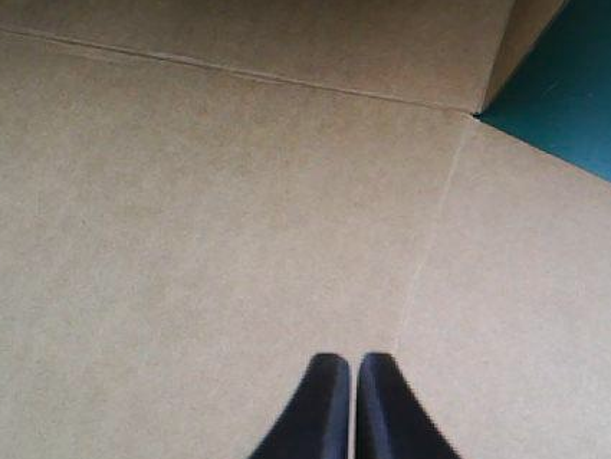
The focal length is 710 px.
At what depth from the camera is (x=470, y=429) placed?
224 mm

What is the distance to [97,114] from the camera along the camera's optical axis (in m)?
0.311

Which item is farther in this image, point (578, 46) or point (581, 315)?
point (578, 46)

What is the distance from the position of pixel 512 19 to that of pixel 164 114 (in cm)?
15.0

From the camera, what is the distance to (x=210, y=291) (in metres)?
0.263

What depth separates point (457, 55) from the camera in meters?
0.291

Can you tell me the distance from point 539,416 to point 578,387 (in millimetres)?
16

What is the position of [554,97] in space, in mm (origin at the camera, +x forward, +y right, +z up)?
(274, 98, 52)

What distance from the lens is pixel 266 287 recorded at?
25.9cm

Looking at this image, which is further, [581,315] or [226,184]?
[226,184]

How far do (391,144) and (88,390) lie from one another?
0.143 m

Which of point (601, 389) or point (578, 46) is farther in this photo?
point (578, 46)

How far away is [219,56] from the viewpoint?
0.314m

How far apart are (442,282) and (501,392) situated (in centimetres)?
4.2

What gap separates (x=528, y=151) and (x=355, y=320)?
9.2 cm

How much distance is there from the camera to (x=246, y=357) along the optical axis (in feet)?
0.815

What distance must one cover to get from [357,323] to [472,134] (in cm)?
8.8

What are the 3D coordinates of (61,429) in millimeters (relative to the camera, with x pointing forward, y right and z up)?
(249, -83, -68)

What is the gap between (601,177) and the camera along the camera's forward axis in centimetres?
25.5

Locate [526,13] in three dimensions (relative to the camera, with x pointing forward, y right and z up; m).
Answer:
(0.266, 0.084, 0.082)

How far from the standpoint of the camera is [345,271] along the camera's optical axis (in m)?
0.256
